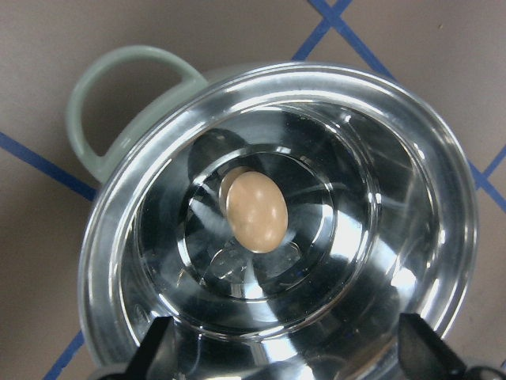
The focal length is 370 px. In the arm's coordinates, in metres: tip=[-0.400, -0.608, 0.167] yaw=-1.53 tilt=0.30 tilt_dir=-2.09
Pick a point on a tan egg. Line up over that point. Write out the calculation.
Tan egg: pixel (257, 213)
Going straight down, the gripper lands at: (237, 240)
Error right in the picture ≈ 0.013 m
Error up in the picture ≈ 0.020 m
Picture right, in the arm's axes = (cos(yaw), sin(yaw)) = (cos(-1.53), sin(-1.53)) = (0.041, -0.999)
Picture up, in the arm's axes = (-sin(yaw), cos(yaw)) = (0.999, 0.041)
Move = error right · picture right + error up · picture up = 0.013 · (0.041, -0.999) + 0.020 · (0.999, 0.041) = (0.021, -0.012) m
Goal = tip + move = (-0.400, -0.608) + (0.021, -0.012) = (-0.379, -0.620) m
Distance to move = √(0.021² + (-0.012)²) = 0.024 m
Lined up before the move (within 0.02 m)? 0.024 ≥ 0.02, so no
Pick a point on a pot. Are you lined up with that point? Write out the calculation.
Pot: pixel (368, 168)
Going straight down, the gripper lands at: (237, 240)
Error right in the picture ≈ 0.108 m
Error up in the picture ≈ 0.040 m
Picture right, in the arm's axes = (cos(yaw), sin(yaw)) = (cos(-1.53), sin(-1.53)) = (0.041, -0.999)
Picture up, in the arm's axes = (-sin(yaw), cos(yaw)) = (0.999, 0.041)
Move = error right · picture right + error up · picture up = 0.108 · (0.041, -0.999) + 0.040 · (0.999, 0.041) = (0.044, -0.106) m
Goal = tip + move = (-0.400, -0.608) + (0.044, -0.106) = (-0.356, -0.714) m
Distance to move = √(0.044² + (-0.106)²) = 0.115 m
Lined up (within 0.02 m)? 0.115 ≥ 0.02, so no
